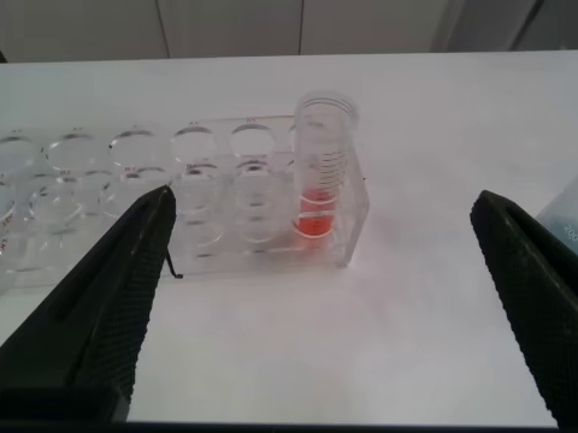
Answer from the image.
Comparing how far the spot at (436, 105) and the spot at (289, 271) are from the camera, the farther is the spot at (436, 105).
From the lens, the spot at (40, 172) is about 9.0 inches away.
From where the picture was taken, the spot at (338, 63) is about 15.9 inches away.
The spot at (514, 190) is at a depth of 12.6 inches.
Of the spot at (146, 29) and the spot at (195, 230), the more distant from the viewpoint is the spot at (146, 29).
